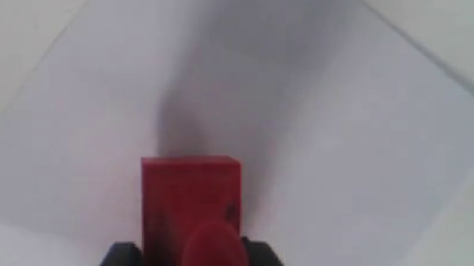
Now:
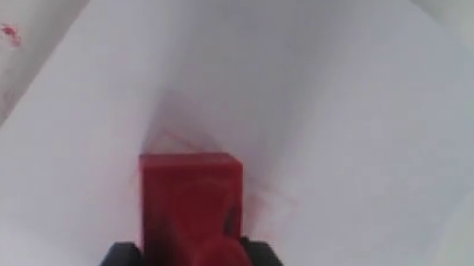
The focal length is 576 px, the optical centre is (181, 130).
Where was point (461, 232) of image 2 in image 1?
out of view
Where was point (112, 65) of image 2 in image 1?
[89, 55]
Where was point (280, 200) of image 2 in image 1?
[288, 214]
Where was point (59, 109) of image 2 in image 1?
[30, 105]
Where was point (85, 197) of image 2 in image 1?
[59, 204]
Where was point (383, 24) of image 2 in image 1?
[408, 8]
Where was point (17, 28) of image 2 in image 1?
out of view
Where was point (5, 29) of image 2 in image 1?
out of view
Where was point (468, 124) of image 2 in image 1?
out of view
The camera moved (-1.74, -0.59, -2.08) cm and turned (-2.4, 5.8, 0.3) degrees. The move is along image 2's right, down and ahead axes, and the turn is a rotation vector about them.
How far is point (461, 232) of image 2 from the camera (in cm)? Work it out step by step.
Match in image 1: out of view, so can't triangulate
Depth ≈ 18.9 cm
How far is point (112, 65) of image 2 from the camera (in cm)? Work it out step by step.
Match in image 1: (89, 55)
Lens distortion: small
With the camera's turn undone = (89, 55) rotated by (2.4, -5.8, -0.3) degrees = (27, 29)
Disparity in x = 27 − 112 = -85 px
Pixels from centre = 27 − 181 = -154 px
Depth = (focal length × move right − pixels from centre × move ahead) ÷ disparity = (576 × (-1.74) − (-154) × (-2.08)) ÷ (-85) = (-1002.24 − 320.32) ÷ (-85) = -1322.56 ÷ (-85) = 15.6 cm
